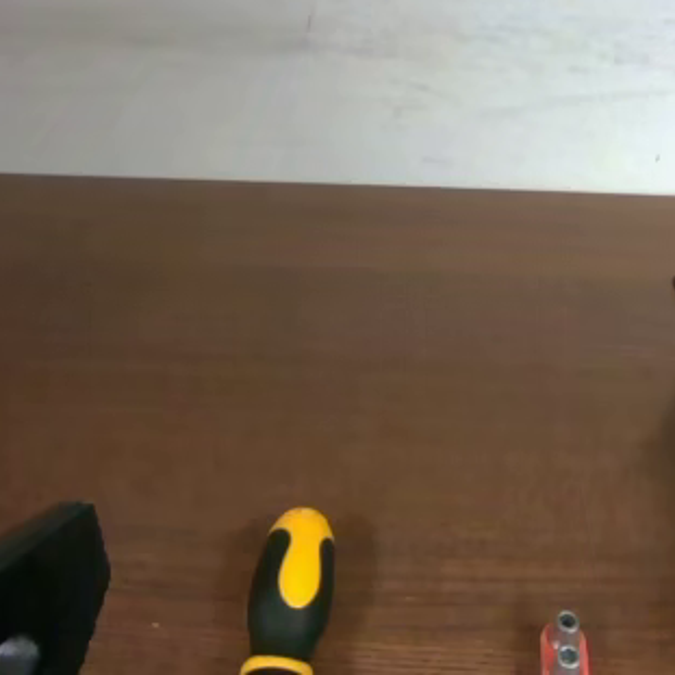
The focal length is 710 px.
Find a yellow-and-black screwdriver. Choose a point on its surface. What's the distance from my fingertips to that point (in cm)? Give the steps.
Where the fingertips would meet: at (436, 535), depth ~ 9.5 cm
Yellow-and-black screwdriver: at (294, 578), depth ~ 24.8 cm
Forward = object depth - fingertip depth = 24.8 - 9.5 = 15.3 cm
Right of the fingertips ~ -5.2 cm
Down from the fingertips ~ 7.0 cm
Total distance = sqrt(forward**2 + right**2 + down**2) = sqrt(15.3**2 + (-5.2)**2 + 7.0**2) = 17.6 cm
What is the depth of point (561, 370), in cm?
40.5
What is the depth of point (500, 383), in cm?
39.4
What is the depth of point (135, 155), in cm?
62.5
